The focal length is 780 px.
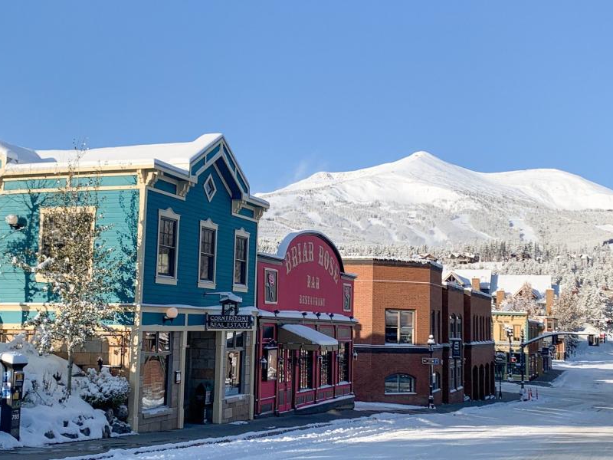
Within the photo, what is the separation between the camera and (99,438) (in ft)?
63.6

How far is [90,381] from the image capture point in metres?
20.7

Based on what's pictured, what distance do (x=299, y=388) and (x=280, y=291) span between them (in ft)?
13.8

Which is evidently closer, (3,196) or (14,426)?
(14,426)

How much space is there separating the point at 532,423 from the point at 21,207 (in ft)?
78.9

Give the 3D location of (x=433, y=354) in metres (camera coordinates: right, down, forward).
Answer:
(7.27, 7.14, 44.65)

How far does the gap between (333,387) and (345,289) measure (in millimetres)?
5101

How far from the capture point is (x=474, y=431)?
27.8 metres

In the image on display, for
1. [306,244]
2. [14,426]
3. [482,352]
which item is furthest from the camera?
[482,352]

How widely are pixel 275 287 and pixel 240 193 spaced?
16.1 feet

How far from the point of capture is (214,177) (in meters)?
25.7

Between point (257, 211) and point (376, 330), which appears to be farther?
point (376, 330)

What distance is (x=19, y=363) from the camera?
55.6 feet

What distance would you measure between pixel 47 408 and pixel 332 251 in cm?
1909

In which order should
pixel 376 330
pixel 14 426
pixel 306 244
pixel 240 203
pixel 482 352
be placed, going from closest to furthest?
pixel 14 426
pixel 240 203
pixel 306 244
pixel 376 330
pixel 482 352

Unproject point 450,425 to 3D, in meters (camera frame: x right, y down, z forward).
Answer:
(5.55, 7.56, 30.09)

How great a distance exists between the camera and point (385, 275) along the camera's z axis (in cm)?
4341

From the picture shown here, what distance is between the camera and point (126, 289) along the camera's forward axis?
21733 millimetres

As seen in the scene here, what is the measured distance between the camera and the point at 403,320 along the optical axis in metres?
43.9

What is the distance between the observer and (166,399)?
23.0 meters

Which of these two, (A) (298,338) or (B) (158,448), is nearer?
(B) (158,448)

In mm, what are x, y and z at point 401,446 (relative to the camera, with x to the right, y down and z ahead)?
(2556, 5799, 20876)

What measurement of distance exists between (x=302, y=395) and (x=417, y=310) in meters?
13.9
